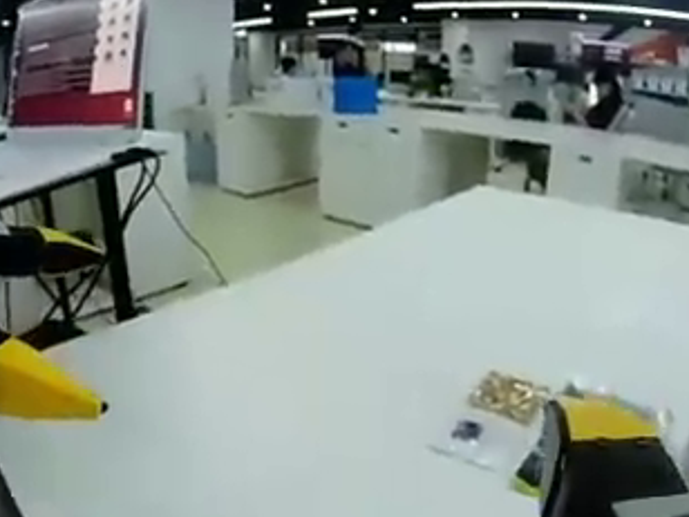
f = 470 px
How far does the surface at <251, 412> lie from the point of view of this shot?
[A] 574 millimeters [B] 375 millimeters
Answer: B
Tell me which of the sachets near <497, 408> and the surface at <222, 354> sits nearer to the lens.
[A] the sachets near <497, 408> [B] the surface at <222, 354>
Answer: A
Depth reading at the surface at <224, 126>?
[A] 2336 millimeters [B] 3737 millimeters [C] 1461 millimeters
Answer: B
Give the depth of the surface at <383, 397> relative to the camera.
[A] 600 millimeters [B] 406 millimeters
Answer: B
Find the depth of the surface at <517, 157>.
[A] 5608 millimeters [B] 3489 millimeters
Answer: B
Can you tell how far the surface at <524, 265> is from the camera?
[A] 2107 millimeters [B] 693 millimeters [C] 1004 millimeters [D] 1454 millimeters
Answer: B
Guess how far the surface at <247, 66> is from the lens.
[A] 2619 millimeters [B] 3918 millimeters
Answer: B
